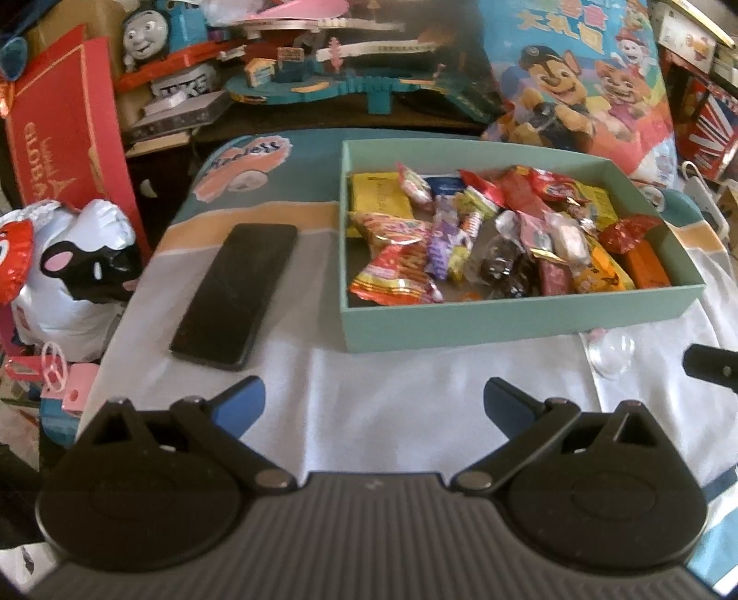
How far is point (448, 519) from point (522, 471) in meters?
0.022

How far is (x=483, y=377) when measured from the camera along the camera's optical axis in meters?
0.249

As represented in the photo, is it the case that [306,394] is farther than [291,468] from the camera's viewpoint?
Yes

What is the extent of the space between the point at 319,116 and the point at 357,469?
20.34 inches

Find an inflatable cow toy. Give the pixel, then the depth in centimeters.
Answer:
[79, 273], 33.6 centimeters

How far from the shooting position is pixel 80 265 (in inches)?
13.19

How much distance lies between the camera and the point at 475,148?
14.59 inches

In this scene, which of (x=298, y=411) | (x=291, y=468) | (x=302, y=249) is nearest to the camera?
(x=291, y=468)

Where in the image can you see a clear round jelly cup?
(609, 358)

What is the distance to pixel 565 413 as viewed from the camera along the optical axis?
8.3 centimetres

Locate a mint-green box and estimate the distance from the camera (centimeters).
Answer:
[508,319], 24.0 centimeters

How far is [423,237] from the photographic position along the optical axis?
27.5 cm

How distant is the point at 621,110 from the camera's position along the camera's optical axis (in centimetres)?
38.1

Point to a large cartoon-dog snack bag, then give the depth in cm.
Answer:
(581, 79), 40.3 cm

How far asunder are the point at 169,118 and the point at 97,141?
142mm

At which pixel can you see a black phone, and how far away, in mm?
[235, 296], 290 mm

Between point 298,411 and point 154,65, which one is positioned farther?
point 154,65

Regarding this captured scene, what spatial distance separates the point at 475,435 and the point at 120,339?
33.2cm

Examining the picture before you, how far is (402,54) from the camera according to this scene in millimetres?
519

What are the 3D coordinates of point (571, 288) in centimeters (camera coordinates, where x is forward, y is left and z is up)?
(27.5, -18.2, 0.8)

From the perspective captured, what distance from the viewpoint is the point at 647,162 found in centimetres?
39.1

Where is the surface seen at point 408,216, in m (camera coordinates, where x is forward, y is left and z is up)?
(0.328, -0.036, 0.078)
